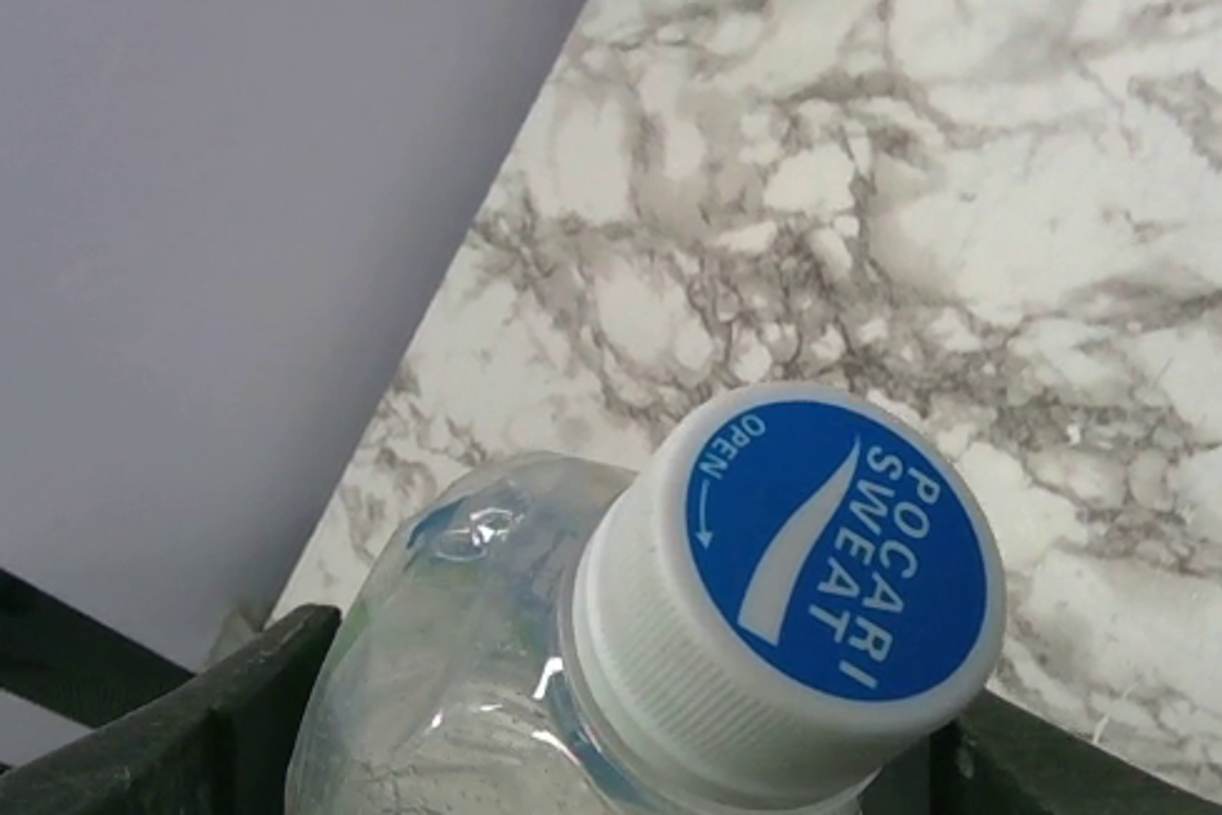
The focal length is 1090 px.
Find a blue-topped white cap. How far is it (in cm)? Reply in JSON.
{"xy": [785, 608], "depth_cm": 8.5}
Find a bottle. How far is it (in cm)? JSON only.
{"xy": [645, 656], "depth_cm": 8.8}
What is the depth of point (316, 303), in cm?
76.2
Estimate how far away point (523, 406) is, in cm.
66.7
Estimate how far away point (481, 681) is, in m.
0.11
